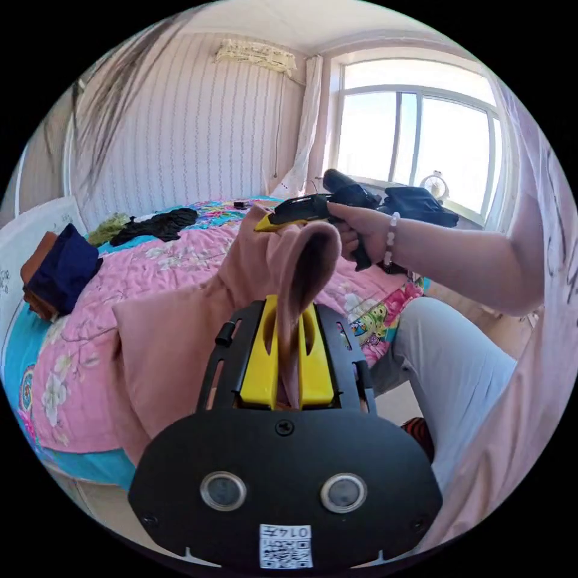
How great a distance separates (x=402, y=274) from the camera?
0.616 m

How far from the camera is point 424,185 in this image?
43.45 inches

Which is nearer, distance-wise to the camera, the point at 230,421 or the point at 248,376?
the point at 230,421

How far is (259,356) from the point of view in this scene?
77mm

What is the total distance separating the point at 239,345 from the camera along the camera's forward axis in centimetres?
8.0

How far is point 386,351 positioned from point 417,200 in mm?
631

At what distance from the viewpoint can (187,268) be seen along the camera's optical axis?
1.700 ft

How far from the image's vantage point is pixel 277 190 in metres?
2.094

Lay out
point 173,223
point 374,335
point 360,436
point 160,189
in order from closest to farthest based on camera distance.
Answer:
point 360,436, point 374,335, point 173,223, point 160,189

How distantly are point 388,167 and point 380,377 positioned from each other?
7.138 feet

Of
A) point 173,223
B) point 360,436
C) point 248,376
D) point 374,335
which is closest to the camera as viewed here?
point 360,436

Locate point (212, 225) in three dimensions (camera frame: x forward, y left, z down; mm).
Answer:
(960, 500, -440)

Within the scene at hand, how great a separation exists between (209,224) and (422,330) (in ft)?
3.918

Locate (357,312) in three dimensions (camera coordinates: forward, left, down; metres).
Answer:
(0.422, -0.173, 0.048)

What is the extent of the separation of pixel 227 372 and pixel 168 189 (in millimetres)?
2308

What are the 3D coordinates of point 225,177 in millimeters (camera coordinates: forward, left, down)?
(1752, 836, -1490)

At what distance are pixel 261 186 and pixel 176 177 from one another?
116.7 cm

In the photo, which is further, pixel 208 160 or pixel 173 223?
pixel 208 160

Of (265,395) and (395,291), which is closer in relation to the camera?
(265,395)

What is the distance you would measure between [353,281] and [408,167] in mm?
1869

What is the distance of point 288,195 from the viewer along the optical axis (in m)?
2.144

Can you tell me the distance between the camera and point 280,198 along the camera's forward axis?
2117 millimetres

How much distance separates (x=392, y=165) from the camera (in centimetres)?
138.5
